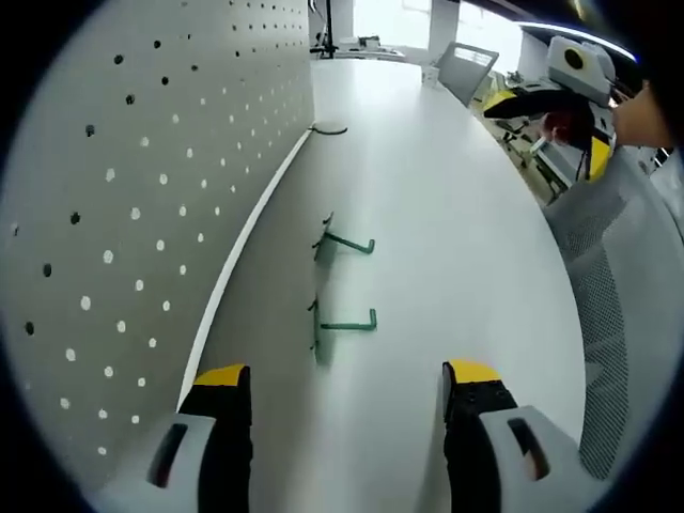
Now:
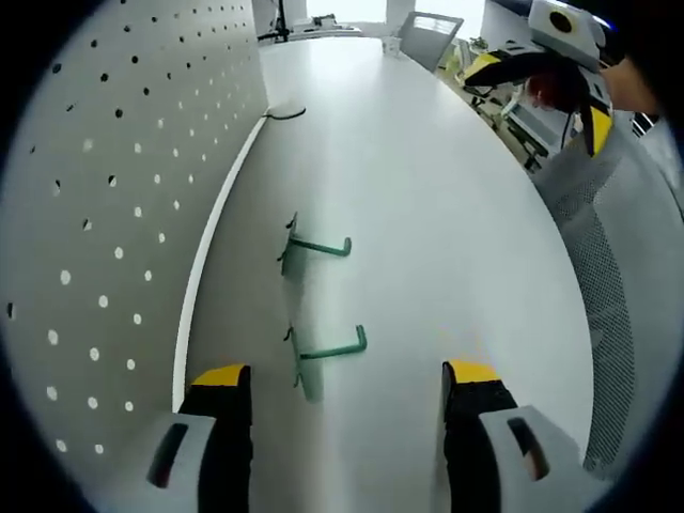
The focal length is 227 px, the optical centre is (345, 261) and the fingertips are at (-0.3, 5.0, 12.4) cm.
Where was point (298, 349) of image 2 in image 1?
[318, 320]
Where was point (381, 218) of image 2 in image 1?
[403, 227]
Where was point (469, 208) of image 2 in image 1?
[482, 230]
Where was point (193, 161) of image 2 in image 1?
[237, 172]
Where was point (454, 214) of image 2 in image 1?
[468, 233]
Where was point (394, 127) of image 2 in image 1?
[426, 153]
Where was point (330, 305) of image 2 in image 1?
[351, 289]
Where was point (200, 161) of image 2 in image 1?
[243, 173]
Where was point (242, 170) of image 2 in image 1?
[281, 182]
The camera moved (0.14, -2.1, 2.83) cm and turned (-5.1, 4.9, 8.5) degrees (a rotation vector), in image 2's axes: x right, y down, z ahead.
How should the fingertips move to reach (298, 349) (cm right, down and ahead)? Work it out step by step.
Same point in image 1: (318, 320)
Lens distortion: too large to triangulate
Depth by eye ≈ 12.5 cm
Right of the camera ≈ -2.7 cm
Down from the camera ≈ 5.2 cm
Offset = (right, down, depth) − fingertips = (-2.7, 5.2, 12.5) − (-0.3, 5.0, 12.4) = (-2.4, 0.2, 0.1) cm
Would closing now pinch that exact spot? maybe
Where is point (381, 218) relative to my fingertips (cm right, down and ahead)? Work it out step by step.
Same point in image 1: (403, 227)
Lens distortion: small
Without the rotation = (403, 227) rotated by (5.1, -4.9, -8.5) degrees = (377, 200)
Parallax in y = 200 − 218 = -18 px
Pixels from centre = 200 − 261 = -61 px
Depth = (focal length × move down − pixels from centre × move ahead) / parallax = (227 × (-2.1) − (-61) × 2.83) / (-18) = (-476.7 − (-172.63)) / (-18) = -304.07 / (-18) = 16.9 cm
Right of the camera = (x − centre x) × depth / focal length = (381 − 345) × 16.9 / 227 = 2.7 cm
Down from the camera = (y − centre y) × depth / focal length = (218 − 261) × 16.9 / 227 = -3.2 cm
Offset = (right, down, depth) − fingertips = (2.7, -3.2, 16.9) − (-0.3, 5.0, 12.4) = (3.0, -8.2, 4.5) cm
Would closing now pinch that exact spot? no
